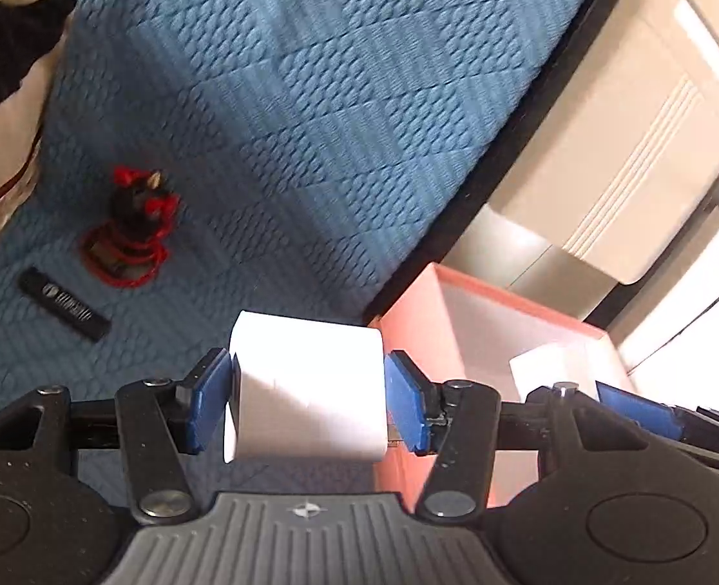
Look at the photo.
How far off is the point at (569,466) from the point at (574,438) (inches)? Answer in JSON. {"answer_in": 0.4}
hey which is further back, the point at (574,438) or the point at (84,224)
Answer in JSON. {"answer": "point at (84,224)"}
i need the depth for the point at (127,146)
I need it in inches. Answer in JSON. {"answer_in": 14.0}
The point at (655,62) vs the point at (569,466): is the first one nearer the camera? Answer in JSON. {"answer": false}
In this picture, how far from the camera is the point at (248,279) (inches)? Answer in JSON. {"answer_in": 17.9}
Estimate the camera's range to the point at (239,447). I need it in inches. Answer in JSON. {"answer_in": 5.1}
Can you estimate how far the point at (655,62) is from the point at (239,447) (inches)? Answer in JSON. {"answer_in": 18.4}
